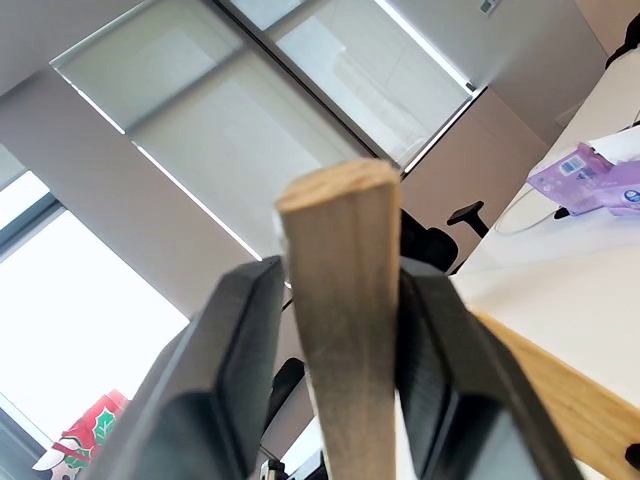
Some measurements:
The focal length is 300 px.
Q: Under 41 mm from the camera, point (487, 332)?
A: no
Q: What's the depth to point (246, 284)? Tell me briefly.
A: Approximately 74 mm.
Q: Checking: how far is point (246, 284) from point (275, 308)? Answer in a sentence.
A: The distance is about 18 mm.
